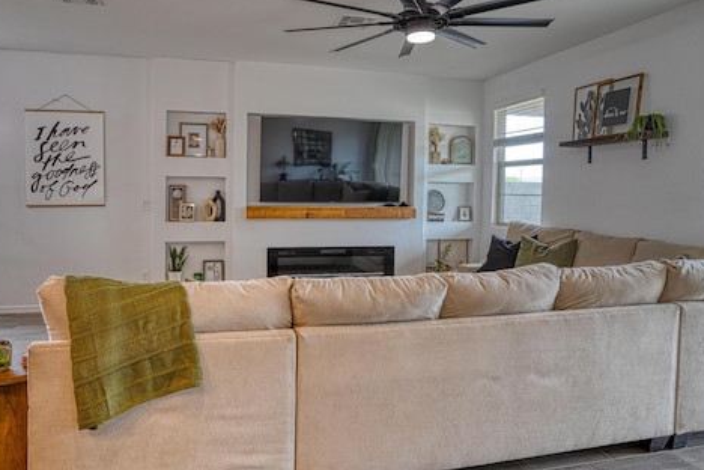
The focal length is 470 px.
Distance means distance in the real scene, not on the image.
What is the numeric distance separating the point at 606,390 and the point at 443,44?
10.3 feet

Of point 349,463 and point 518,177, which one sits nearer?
point 349,463

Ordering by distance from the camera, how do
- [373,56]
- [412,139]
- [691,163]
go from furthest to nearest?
[412,139] > [373,56] > [691,163]

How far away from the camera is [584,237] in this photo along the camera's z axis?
4.13 meters

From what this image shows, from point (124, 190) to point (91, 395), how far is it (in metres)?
3.70

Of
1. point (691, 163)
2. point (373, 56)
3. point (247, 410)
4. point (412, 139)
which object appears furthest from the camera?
point (412, 139)

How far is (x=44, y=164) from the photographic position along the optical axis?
4.47 metres

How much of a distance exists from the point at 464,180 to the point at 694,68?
266cm

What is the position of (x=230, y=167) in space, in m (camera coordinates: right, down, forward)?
(-1.29, -0.71, 4.88)

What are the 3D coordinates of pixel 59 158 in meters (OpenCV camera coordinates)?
(-2.96, -0.77, 4.50)

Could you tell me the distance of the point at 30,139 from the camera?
440 cm

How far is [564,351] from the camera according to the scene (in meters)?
2.18

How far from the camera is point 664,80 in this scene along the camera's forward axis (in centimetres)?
367

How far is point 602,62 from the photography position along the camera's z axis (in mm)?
4179

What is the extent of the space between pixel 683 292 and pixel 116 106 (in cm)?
486

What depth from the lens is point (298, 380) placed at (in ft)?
5.97

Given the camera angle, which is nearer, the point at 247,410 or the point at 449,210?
the point at 247,410

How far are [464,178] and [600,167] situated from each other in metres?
1.80

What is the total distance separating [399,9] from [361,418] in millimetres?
2878

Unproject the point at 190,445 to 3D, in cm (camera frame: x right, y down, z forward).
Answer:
(-59, 76, 170)

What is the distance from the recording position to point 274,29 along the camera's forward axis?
3786mm

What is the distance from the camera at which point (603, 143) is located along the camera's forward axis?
13.5ft

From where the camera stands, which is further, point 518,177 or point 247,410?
point 518,177
